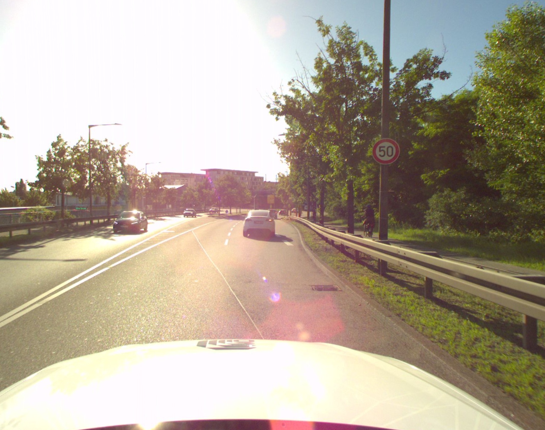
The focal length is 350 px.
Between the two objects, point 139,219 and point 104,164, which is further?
point 104,164

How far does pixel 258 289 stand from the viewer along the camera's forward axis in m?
6.98

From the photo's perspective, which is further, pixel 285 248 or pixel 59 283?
pixel 285 248

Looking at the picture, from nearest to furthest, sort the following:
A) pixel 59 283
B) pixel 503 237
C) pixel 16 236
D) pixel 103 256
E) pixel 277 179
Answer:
1. pixel 59 283
2. pixel 103 256
3. pixel 503 237
4. pixel 16 236
5. pixel 277 179

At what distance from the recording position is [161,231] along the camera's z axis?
2467 cm

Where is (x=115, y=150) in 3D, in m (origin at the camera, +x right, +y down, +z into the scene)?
(-16.83, -6.73, 35.05)

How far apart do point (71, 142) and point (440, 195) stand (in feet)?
78.7

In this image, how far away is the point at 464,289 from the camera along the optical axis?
430 cm

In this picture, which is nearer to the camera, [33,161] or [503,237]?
[503,237]

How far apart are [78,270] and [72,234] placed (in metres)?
13.5

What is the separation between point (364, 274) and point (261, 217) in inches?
487

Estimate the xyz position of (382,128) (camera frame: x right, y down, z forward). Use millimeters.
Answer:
(3303, -2701, 11654)

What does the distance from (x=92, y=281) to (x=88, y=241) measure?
397 inches

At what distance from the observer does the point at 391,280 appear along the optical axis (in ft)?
24.7

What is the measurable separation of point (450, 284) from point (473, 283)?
1.24ft

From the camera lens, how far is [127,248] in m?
13.6

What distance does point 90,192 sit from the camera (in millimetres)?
27785

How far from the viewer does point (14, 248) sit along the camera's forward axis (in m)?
12.7

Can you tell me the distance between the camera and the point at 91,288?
661 centimetres

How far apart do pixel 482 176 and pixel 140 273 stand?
66.0ft

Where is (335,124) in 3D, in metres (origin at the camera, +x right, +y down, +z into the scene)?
(2.08, -3.14, 12.83)

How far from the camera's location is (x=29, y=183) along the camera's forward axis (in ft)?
66.6

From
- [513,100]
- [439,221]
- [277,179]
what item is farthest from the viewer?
[277,179]
